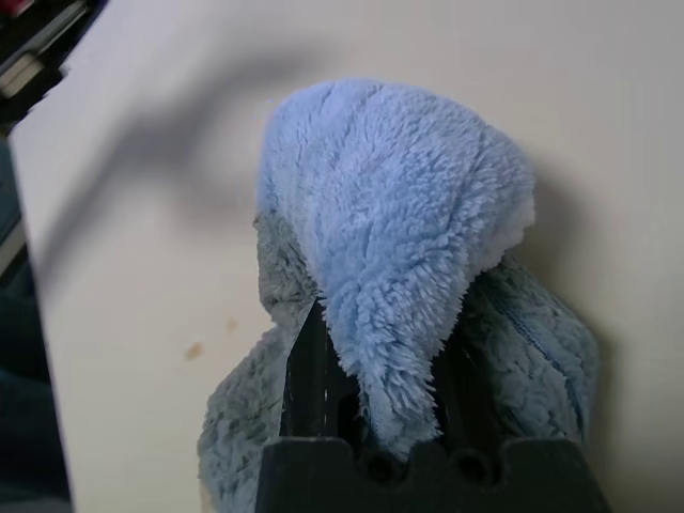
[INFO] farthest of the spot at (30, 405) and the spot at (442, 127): The spot at (30, 405)
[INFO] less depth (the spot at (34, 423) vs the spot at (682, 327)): The spot at (682, 327)
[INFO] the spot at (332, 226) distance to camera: 3 in
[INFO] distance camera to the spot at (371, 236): 3 in
